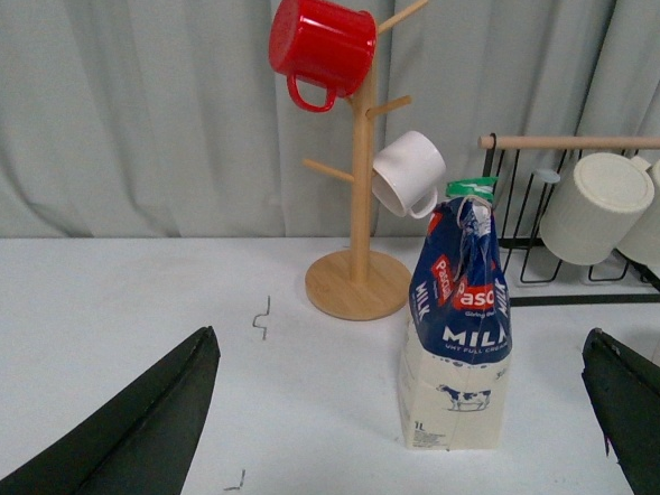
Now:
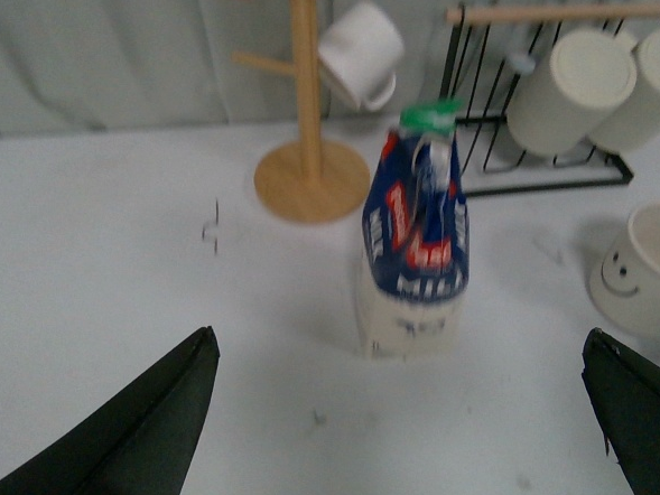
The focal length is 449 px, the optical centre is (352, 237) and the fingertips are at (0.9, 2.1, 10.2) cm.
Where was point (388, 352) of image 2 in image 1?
[431, 437]
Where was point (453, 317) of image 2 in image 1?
[498, 388]
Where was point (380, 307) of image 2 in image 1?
[425, 370]
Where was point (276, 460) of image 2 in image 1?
out of view
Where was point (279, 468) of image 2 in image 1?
out of view
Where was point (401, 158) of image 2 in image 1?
[446, 227]
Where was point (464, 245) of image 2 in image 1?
[506, 314]
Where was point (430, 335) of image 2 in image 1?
[475, 411]
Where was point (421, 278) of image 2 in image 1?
[467, 328]
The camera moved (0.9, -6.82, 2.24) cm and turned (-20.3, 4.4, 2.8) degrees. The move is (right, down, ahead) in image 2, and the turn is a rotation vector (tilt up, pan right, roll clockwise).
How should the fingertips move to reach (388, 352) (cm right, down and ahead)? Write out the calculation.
In image 1: (431, 437)
Lens distortion: small
Without the rotation = (431, 437) rotated by (20.3, -4.4, -2.8) degrees = (396, 262)
Disparity in y = 262 - 352 = -90 px
Pixels from centre = 262 - 237 = 25 px
Depth = (focal length * move down - pixels from centre * move ahead) / disparity = (449 * (-6.82) - 25 * 2.24) / (-90) = (-3062.18 - 56) / (-90) = -3118.18 / (-90) = 34.6 cm
Right of the camera = (x - centre x) * depth / focal length = (388 - 352) * 34.6 / 449 = 2.8 cm
Down from the camera = (y - centre y) * depth / focal length = (352 - 237) * 34.6 / 449 = 8.9 cm
From the fingertips = (right, down, depth) - fingertips = (2.8, 8.9, 34.6) - (0.9, 2.1, 10.2) = (1.9, 6.8, 24.4) cm
Between the fingers? no
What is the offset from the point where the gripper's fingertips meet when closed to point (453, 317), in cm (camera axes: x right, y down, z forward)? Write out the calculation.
In image 1: (498, 388)
Lens distortion: small
Without the rotation = (498, 388) rotated by (20.3, -4.4, -2.8) degrees = (457, 216)
Disparity in y = 216 - 317 = -101 px
Pixels from centre = 216 - 237 = -21 px
Depth = (focal length * move down - pixels from centre * move ahead) / disparity = (449 * (-6.82) - (-21) * 2.24) / (-101) = (-3062.18 - (-47.04)) / (-101) = -3015.14 / (-101) = 29.9 cm
Right of the camera = (x - centre x) * depth / focal length = (453 - 352) * 29.9 / 449 = 6.7 cm
Down from the camera = (y - centre y) * depth / focal length = (317 - 237) * 29.9 / 449 = 5.3 cm
From the fingertips = (right, down, depth) - fingertips = (6.7, 5.3, 29.9) - (0.9, 2.1, 10.2) = (5.8, 3.2, 19.7) cm
Between the fingers? no
